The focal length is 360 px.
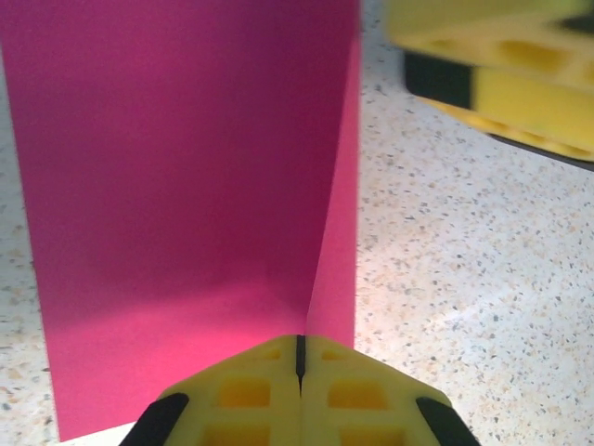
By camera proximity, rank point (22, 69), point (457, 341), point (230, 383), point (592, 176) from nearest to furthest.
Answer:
point (230, 383) < point (22, 69) < point (457, 341) < point (592, 176)

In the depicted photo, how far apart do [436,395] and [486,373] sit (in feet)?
0.567

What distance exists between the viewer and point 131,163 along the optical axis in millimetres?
148

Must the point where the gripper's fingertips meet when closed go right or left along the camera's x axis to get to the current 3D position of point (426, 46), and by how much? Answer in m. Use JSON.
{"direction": "right", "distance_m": 0.024}

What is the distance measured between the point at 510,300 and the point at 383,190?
0.105 m

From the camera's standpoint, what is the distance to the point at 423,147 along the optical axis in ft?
0.632

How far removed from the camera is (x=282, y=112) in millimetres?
169

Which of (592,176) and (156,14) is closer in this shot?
(156,14)

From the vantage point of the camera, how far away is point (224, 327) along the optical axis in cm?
16.0

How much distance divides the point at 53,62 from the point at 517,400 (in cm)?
28.9

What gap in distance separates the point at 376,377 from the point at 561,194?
0.727 ft

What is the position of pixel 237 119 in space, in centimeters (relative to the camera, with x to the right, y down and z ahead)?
(-2.7, -4.6, 16.2)

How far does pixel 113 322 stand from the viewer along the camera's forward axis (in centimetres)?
14.5

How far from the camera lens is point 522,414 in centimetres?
21.1

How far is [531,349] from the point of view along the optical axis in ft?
0.702

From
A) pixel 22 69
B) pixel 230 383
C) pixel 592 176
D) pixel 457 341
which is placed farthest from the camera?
pixel 592 176

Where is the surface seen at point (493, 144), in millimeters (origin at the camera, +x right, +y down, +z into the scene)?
(114, -45, 207)

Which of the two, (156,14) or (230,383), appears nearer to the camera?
(230,383)

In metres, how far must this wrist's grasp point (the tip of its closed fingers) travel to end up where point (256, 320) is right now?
0.076

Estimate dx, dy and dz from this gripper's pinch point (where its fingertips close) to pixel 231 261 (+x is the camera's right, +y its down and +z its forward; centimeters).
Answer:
(-3.0, -1.7, 6.9)

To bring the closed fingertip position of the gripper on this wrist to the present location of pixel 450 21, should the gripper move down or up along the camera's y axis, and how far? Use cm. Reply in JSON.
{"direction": "up", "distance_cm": 6.7}

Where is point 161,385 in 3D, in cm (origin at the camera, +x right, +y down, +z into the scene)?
(-5.7, 6.8, 15.1)

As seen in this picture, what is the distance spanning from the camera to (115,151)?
0.147 metres

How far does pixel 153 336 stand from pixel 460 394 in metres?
0.165

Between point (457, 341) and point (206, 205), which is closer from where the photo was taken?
point (206, 205)

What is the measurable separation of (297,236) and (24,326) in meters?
0.115

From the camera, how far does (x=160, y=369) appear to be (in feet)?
0.495
